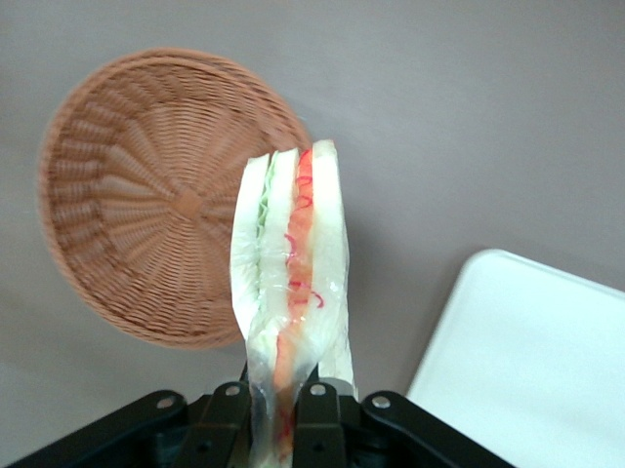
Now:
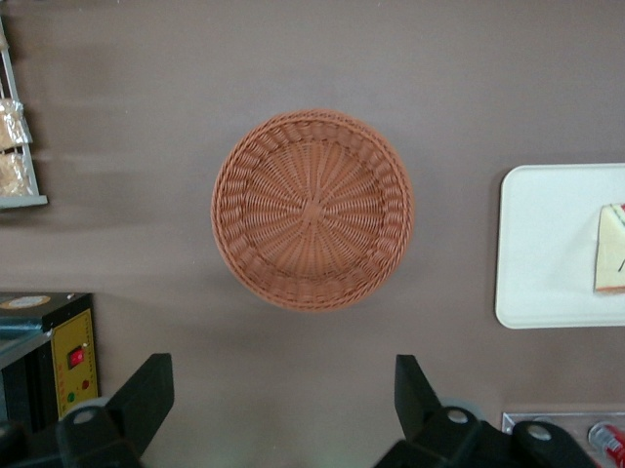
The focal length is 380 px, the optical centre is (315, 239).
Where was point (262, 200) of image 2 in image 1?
[128, 165]
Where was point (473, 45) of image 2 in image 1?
[497, 52]
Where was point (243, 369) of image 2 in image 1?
[53, 368]
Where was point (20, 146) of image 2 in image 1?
out of view
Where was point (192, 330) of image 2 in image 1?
[3, 296]
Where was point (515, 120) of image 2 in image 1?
[516, 183]
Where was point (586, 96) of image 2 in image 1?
out of view
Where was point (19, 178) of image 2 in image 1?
out of view
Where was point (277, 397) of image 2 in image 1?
[85, 418]
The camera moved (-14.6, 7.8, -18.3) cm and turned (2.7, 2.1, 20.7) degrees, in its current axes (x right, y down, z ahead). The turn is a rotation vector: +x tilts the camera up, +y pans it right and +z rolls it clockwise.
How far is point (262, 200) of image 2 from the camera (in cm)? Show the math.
Same point in image 1: (128, 165)
Lens distortion: small
With the camera's turn undone = (128, 165) rotated by (-2.7, -2.1, -20.7) degrees = (100, 256)
Disparity in x = 100 − 262 = -162 px
Pixels from centre = 100 − 315 = -215 px
Depth = (focal length × move right − pixels from centre × move ahead) / disparity = (380 × (-14.6) − (-215) × (-18.3)) / (-162) = (-5548 − 3934.5) / (-162) = -9482.5 / (-162) = 58.5 cm
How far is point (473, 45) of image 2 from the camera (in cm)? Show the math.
Same point in image 1: (497, 52)
Lens distortion: small
With the camera's turn undone = (497, 52) rotated by (-2.7, -2.1, -20.7) degrees = (405, 28)
Disparity in x = 405 − 473 = -68 px
Pixels from centre = 405 − 315 = 90 px
Depth = (focal length × move right − pixels from centre × move ahead) / disparity = (380 × (-14.6) − 90 × (-18.3)) / (-68) = (-5548 − (-1647)) / (-68) = -3901 / (-68) = 57.4 cm
